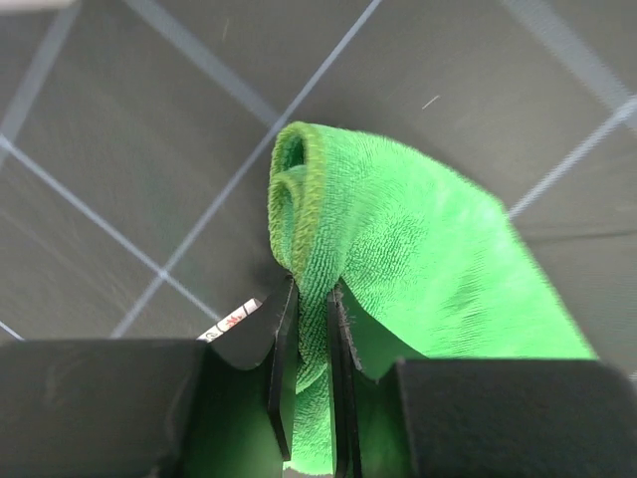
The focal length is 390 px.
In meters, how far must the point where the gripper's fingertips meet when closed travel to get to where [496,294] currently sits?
0.09

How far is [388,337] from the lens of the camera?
0.09 metres

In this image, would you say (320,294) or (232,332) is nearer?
(232,332)

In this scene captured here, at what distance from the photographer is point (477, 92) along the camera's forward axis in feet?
0.56

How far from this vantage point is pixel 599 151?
0.565ft

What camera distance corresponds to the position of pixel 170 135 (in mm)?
196

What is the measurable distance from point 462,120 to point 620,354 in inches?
5.72

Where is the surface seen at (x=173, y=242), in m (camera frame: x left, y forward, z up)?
(0.080, 0.213, -0.002)

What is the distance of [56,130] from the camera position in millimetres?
203

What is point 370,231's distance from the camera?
132 millimetres

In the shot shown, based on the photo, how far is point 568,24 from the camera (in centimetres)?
16.0

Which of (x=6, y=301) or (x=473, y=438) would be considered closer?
(x=473, y=438)

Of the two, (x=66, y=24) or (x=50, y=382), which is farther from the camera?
(x=66, y=24)

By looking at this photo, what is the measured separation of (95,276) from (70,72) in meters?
0.11

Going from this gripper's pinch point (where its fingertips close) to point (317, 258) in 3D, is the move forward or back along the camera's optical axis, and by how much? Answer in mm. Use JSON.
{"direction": "back", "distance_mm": 28}

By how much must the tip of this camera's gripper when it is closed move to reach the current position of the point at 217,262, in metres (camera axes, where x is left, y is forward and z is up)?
(0.053, 0.063, 0.005)

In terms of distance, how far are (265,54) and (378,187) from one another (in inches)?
3.76

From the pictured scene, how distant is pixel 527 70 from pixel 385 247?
0.344 feet

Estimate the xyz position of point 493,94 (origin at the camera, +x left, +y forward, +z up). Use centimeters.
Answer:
(-7.7, 17.1, 6.4)

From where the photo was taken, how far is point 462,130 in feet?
0.58

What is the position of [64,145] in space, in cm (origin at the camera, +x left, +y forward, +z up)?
(13.6, 20.5, 4.9)

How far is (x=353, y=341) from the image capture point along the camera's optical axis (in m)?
0.08

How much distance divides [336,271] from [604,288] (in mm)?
149

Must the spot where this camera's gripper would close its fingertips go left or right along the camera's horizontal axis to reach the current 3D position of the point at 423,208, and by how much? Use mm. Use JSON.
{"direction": "right", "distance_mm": 41}

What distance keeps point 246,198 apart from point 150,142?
0.186 feet

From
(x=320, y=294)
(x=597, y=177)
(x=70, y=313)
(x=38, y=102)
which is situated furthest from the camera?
(x=70, y=313)

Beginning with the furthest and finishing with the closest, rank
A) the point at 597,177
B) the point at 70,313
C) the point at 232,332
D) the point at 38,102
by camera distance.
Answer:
the point at 70,313, the point at 38,102, the point at 597,177, the point at 232,332
